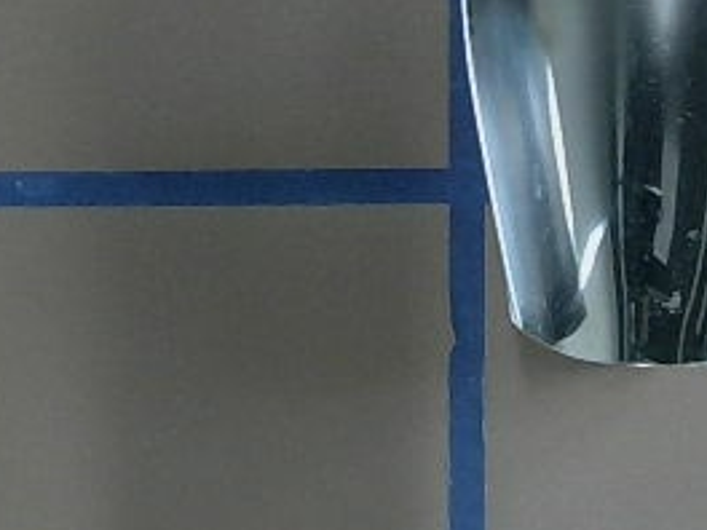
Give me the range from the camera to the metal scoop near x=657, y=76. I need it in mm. 300 mm
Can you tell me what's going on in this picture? The camera looks at a plain grey-brown surface with strips of blue tape that meet and divide it into sections. A shiny, curved metal object reaches in from the upper right, covering part of the tape and reflecting light and dark patches.
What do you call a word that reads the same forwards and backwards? A word that reads the same in both directions is called a palindrome.
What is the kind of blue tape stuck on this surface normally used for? Tape like this is normally used for masking off areas when painting or for marking out sections of a surface.
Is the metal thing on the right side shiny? Yes, it's very shiny.
